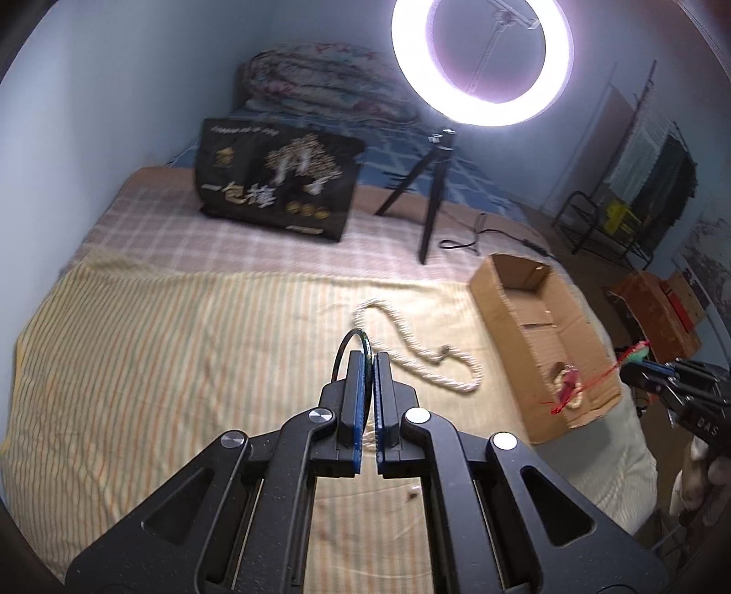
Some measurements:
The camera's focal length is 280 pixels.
Operator: Work out how far the spot at (150, 262) is from the spot at (284, 238). Give it in millimetres.
Robot: Around 191 mm
Operator: Between the spot at (304, 73) and the spot at (592, 353), which is further from where the shot was taken?
Robot: The spot at (304, 73)
Operator: When you look at this photo, can you tell me which of the two, the spot at (284, 238) or the spot at (544, 405), is positioned farther away from the camera that took it?
Robot: The spot at (284, 238)
Operator: Please verify whether the lens is less than 400 mm from the spot at (150, 262). Answer yes or no.
Robot: Yes
Operator: Estimate depth: the spot at (357, 244). Give it in millimetres.
Robot: Around 412 mm
Operator: Judging from the image, how far is the spot at (592, 353) from the spot at (304, 73)? Give it in millimetres.
Robot: Around 1153 mm
Operator: I'd like the distance from the camera to the spot at (561, 376). Give it in millimetres.
Robot: Around 309 mm
